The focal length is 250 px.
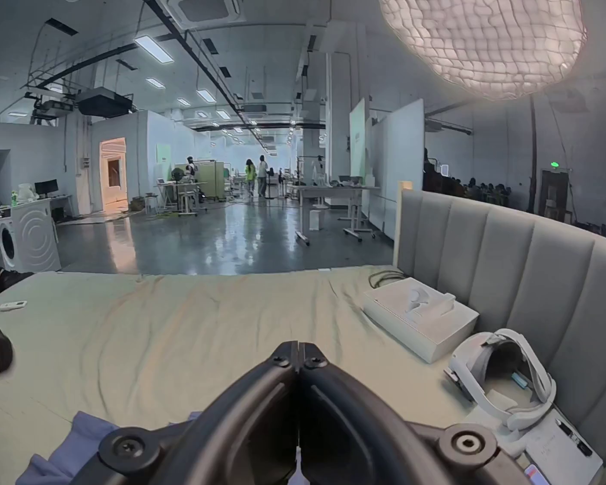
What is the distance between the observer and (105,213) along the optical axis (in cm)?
541.8

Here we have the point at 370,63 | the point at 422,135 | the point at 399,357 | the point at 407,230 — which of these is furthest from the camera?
the point at 370,63

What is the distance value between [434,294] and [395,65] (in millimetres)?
7322

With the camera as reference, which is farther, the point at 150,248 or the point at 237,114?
the point at 237,114

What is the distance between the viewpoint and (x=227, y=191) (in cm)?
664.6

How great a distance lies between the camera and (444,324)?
1.774 ft

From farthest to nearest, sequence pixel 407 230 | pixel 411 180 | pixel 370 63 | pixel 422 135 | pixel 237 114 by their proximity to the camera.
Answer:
1. pixel 237 114
2. pixel 370 63
3. pixel 411 180
4. pixel 422 135
5. pixel 407 230

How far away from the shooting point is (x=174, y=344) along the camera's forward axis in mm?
543

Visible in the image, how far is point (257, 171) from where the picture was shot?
6.599m

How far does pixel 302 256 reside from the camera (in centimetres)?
278.6

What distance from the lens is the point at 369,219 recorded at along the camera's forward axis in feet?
14.661

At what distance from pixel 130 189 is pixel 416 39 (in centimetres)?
764.2

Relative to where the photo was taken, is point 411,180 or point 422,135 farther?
point 411,180

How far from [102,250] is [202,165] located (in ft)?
13.659

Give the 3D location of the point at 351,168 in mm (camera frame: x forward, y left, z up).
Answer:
(4440, -926, 1394)

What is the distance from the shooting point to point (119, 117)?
5381 millimetres

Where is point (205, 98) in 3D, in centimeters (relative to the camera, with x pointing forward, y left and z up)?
(636.3, 299.1, 445.8)

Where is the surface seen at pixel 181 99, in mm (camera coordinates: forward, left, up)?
(6262, 3783, 4478)

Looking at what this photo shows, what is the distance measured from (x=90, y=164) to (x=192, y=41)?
4846 millimetres

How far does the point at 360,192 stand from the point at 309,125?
13.827 ft

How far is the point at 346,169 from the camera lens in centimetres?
585.3

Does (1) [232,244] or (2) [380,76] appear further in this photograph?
(2) [380,76]

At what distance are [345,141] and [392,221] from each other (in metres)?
3.254
